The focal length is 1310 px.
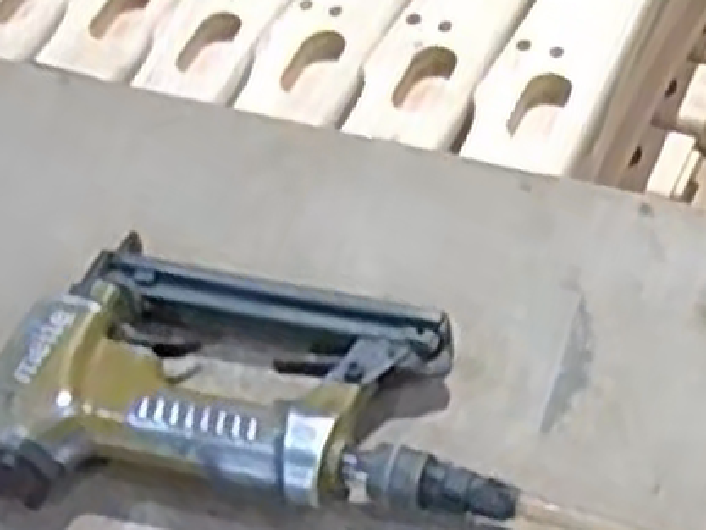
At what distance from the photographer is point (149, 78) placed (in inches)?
33.07

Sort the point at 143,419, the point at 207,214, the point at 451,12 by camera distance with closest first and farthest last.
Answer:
the point at 143,419 → the point at 207,214 → the point at 451,12

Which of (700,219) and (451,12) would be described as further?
(451,12)

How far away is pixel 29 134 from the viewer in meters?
0.75

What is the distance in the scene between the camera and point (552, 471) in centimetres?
57.2

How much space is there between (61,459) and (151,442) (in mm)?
40

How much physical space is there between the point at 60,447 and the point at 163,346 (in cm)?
7.4

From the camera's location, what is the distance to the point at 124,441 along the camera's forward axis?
1.920 ft

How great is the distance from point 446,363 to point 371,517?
76 millimetres

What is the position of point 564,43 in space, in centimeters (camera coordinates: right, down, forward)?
(13.0, -13.6, 79.3)

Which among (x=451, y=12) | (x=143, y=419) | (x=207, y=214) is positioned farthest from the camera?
(x=451, y=12)

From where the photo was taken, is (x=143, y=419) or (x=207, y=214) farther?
(x=207, y=214)

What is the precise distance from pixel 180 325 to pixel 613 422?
21.6 centimetres

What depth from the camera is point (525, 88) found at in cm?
78.4

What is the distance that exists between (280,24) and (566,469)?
1.282 ft

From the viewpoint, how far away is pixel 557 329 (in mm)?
608

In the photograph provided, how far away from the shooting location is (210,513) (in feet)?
1.91

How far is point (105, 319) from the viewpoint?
62.7 cm

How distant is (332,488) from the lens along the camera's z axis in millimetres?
579

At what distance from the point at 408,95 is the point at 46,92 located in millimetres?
210

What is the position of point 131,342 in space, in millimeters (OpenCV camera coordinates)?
(-100, 35, 609)

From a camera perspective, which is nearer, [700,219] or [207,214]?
[700,219]

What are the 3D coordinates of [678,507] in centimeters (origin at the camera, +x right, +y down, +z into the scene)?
(13.6, 10.1, 54.1)
